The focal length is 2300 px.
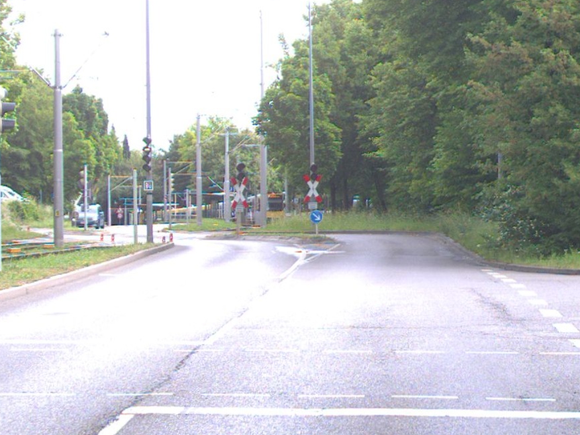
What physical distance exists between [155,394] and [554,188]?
3660 centimetres

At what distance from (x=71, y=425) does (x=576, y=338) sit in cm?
1104

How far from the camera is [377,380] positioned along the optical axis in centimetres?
1883

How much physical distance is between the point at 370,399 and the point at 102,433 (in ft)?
9.88

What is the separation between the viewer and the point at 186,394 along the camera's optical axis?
1732 centimetres

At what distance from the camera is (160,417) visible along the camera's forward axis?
15.4 meters

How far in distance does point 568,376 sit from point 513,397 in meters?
2.05

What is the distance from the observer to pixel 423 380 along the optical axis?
18.8m

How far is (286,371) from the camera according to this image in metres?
19.7

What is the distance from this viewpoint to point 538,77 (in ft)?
176

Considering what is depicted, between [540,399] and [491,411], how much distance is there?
4.02 feet

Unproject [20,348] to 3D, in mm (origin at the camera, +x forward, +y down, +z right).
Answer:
(22577, 1269, -2624)

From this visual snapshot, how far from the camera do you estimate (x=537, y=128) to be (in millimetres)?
54154

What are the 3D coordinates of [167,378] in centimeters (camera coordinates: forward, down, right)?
(1881, 130, -100)

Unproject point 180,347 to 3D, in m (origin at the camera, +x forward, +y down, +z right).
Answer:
(22.73, 1.27, -1.08)

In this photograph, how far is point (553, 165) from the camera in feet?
175

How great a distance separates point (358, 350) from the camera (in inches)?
888
